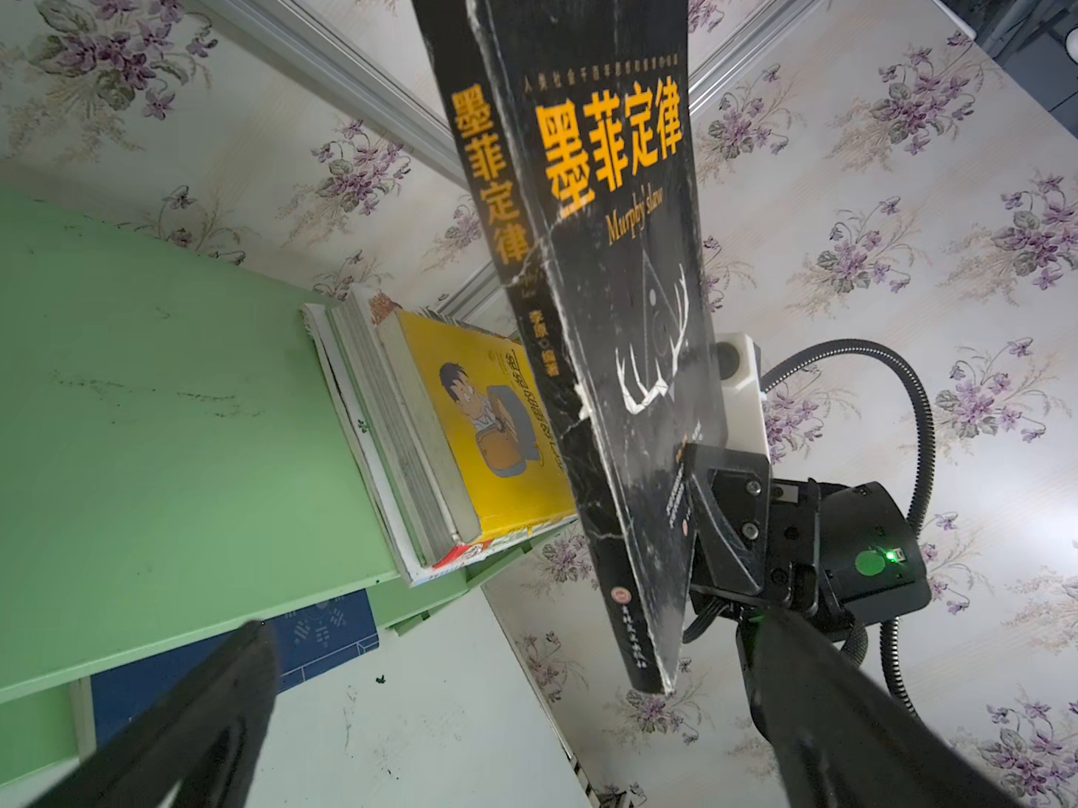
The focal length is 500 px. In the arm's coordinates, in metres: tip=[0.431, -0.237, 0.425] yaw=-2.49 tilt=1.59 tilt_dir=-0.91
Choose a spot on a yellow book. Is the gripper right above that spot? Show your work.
Yellow book: pixel (483, 429)
Spot straight below the gripper: below the picture
Offset right in the picture ≈ 0.049 m
Offset up in the picture ≈ 0.211 m
Picture right, in the arm's axes = (cos(yaw), sin(yaw)) = (cos(-2.49), sin(-2.49)) = (-0.795, -0.606)
Picture up, in the arm's axes = (-sin(yaw), cos(yaw)) = (0.606, -0.795)
Move = offset right × picture right + offset up × picture up = 0.049 × (-0.795, -0.606) + 0.211 × (0.606, -0.795) = (0.089, -0.197) m
New position = tip + move = (0.431, -0.237) + (0.089, -0.197) = (0.520, -0.434) m
Distance to move = √(0.089² + (-0.197)²) = 0.216 m
Lined up (within 0.02 m)? 0.216 ≥ 0.02, so no
